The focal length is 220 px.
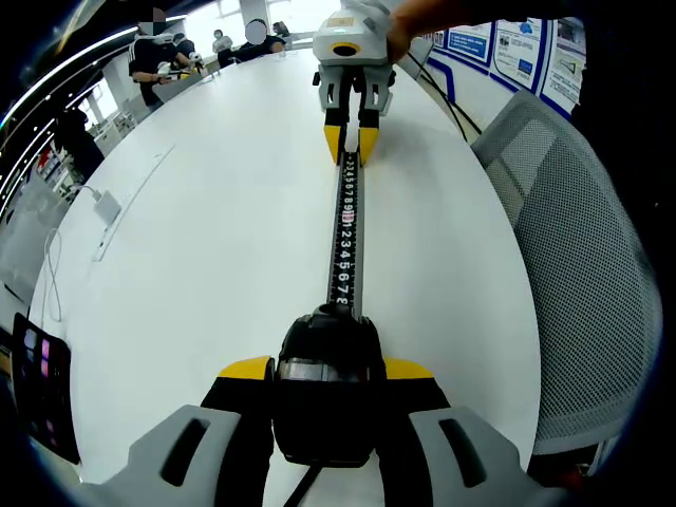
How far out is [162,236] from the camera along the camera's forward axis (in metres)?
0.223

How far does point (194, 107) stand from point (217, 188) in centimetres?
56.2

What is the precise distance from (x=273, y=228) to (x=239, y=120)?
322 mm

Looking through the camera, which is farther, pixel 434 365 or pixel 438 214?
pixel 438 214

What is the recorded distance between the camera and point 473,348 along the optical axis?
153 mm

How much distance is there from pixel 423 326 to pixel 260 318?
5.33 inches

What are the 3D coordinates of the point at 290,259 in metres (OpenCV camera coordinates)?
(-0.038, 0.002, 0.203)

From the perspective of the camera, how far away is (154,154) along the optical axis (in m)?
0.359

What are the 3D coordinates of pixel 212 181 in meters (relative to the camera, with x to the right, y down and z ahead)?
(-0.167, -0.107, 0.267)

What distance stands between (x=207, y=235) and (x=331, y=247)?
13.9 cm

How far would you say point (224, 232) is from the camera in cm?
22.1

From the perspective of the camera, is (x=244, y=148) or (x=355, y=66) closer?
(x=355, y=66)

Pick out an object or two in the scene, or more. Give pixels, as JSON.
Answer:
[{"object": "mesh chair", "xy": [575, 254]}, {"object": "black tape measure case", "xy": [329, 386]}]

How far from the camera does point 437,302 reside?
0.575 feet

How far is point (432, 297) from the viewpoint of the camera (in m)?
0.178

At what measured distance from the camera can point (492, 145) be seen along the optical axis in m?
0.250

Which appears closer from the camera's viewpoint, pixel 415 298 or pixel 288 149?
pixel 415 298

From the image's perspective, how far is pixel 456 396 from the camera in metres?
0.136
